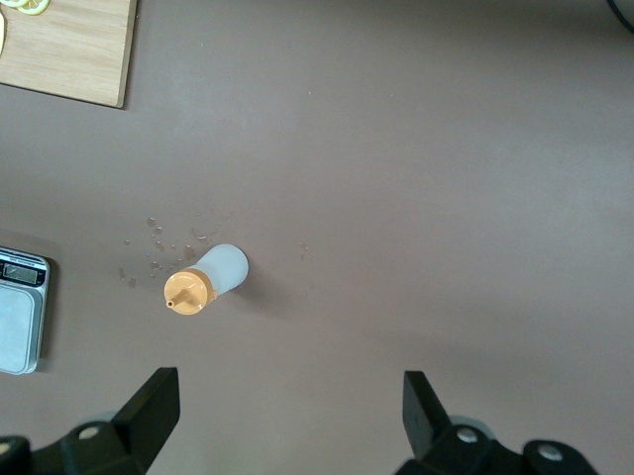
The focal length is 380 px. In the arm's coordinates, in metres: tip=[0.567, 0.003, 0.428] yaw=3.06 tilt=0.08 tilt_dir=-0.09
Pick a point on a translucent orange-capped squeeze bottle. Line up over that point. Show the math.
Translucent orange-capped squeeze bottle: pixel (221, 269)
Where the gripper would land: (331, 245)
Gap right in the image ≈ -0.142 m
Gap up in the image ≈ -0.019 m
Image right, in the arm's axes = (cos(yaw), sin(yaw)) = (cos(3.06), sin(3.06)) = (-0.997, 0.082)
Image up, in the arm's axes = (-sin(yaw), cos(yaw)) = (-0.082, -0.997)
Move = gap right × image right + gap up × image up = -0.142 × (-0.997, 0.082) + (-0.019) × (-0.082, -0.997) = (0.143, 0.007) m
Target = tip + move = (0.567, 0.003) + (0.143, 0.007) = (0.710, 0.010) m
Distance to move = √(0.143² + 0.007²) = 0.143 m
Lined up before moving (within 0.02 m)? 0.143 ≥ 0.02, so no
